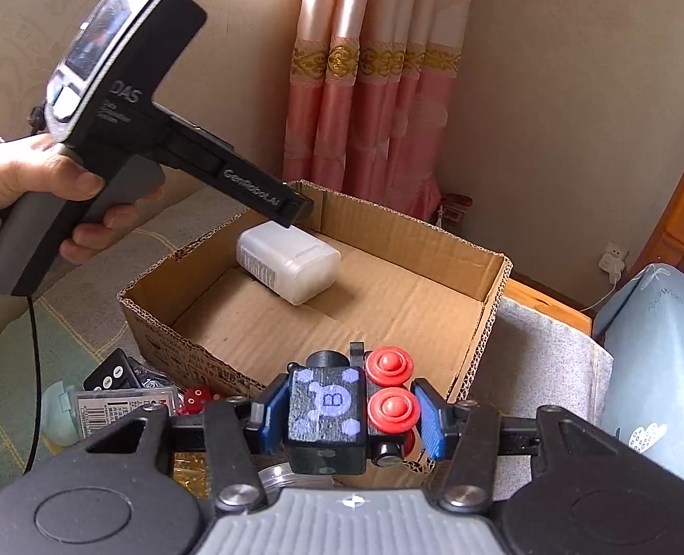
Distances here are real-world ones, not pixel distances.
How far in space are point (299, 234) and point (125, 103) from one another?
0.25 metres

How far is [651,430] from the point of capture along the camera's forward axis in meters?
0.50

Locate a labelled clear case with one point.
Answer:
(122,403)

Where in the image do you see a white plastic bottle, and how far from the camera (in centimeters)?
(289, 262), 34.1 centimeters

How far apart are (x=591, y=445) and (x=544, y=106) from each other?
1.17 m

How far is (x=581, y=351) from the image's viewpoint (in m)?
0.37

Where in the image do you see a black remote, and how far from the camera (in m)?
(112, 378), 0.267 m

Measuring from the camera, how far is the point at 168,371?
0.28m

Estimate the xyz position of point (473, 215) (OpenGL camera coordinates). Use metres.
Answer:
(0.453, 0.217, -1.259)

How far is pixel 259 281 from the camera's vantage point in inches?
14.50

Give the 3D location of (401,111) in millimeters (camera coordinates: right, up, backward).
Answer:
(124, 353, -750)

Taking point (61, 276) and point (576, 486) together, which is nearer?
point (576, 486)

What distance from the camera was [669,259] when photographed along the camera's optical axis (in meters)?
0.78

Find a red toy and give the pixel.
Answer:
(197,398)

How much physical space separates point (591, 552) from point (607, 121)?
1.23 metres

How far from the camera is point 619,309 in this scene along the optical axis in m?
0.91

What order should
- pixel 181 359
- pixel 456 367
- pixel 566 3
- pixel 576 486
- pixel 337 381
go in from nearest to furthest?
pixel 576 486, pixel 337 381, pixel 181 359, pixel 456 367, pixel 566 3

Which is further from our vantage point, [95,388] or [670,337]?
[670,337]

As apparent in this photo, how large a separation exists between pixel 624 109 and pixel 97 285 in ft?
4.22

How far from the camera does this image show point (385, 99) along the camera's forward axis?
650 mm

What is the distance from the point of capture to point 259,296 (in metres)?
0.35

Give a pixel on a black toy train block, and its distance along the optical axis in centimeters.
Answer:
(328,409), 11.8 centimeters

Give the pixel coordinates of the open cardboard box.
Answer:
[490, 298]
